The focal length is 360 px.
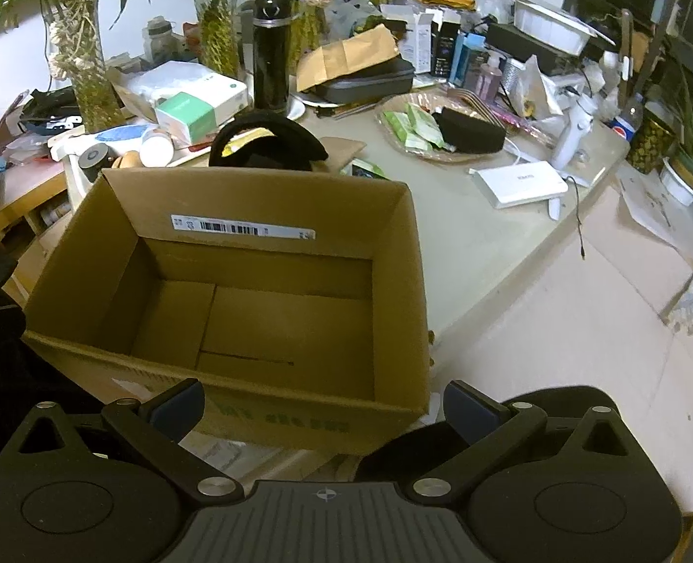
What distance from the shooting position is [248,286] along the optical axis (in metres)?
0.38

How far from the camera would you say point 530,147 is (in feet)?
2.19

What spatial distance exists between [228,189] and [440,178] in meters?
0.40

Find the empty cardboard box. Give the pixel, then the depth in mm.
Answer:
(252, 297), 385 mm

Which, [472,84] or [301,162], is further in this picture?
[472,84]

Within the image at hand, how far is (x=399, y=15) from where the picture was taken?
69.8 centimetres

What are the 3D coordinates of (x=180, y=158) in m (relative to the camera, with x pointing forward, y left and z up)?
(0.519, 0.261, 0.198)

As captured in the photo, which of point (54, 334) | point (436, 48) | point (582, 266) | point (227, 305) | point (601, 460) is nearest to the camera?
point (601, 460)

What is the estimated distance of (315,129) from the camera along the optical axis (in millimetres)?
625

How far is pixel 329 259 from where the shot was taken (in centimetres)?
33.4

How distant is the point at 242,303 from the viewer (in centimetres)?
37.9

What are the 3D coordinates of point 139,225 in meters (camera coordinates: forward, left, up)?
(0.308, 0.196, 0.055)

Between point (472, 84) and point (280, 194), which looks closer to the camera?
point (280, 194)

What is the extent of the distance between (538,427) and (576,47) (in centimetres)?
104.5

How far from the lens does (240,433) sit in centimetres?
26.5

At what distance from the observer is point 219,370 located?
338 millimetres

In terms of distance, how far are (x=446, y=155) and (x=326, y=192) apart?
0.40 meters

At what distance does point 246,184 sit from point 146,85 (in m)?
0.50
